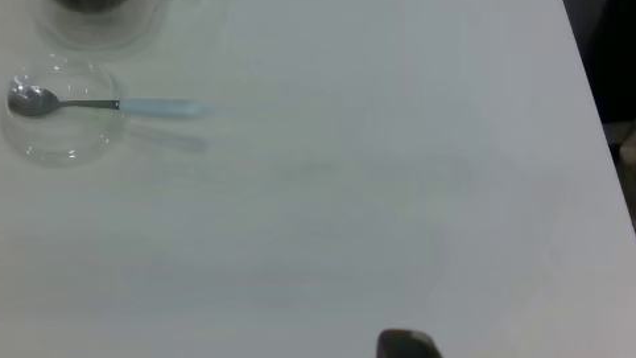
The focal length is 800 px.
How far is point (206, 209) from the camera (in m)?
0.53
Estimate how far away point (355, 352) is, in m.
0.48
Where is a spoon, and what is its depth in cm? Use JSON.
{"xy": [32, 101], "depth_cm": 56.7}
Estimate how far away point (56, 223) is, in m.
0.52
